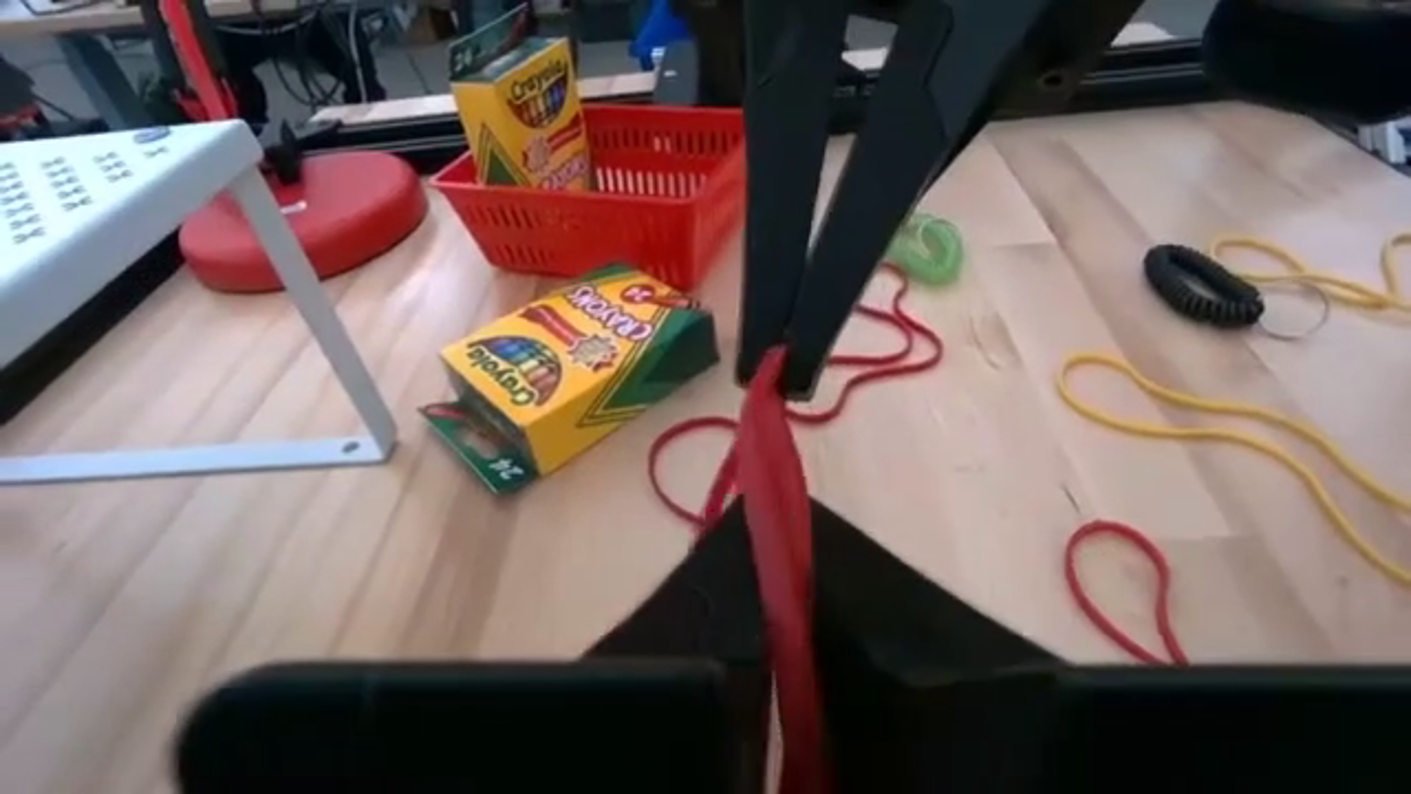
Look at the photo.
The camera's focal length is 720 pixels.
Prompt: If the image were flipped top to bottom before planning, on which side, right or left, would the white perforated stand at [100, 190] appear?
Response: left

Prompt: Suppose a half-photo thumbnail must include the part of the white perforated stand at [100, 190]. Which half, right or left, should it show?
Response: left

